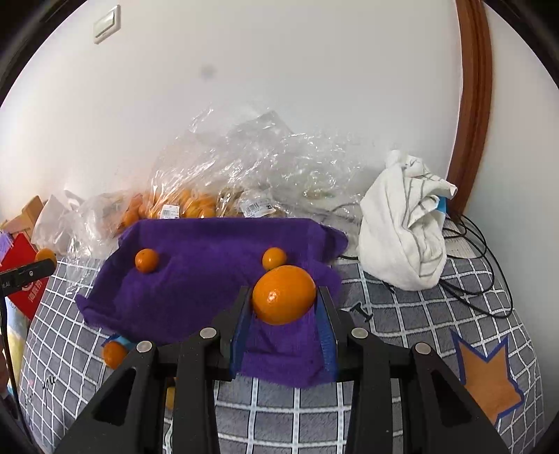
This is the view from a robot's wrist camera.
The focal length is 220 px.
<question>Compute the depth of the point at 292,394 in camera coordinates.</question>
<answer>About 17 centimeters</answer>
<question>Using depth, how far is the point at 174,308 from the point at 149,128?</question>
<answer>About 38 centimeters</answer>
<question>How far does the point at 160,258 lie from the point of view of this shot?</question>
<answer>About 31 centimeters</answer>
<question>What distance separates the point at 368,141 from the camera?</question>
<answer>About 38 centimeters</answer>
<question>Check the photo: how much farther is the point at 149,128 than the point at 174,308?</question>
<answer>About 12 centimeters</answer>
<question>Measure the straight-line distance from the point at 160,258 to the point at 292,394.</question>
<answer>About 28 centimeters</answer>
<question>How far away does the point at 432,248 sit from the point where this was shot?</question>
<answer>About 24 centimeters</answer>
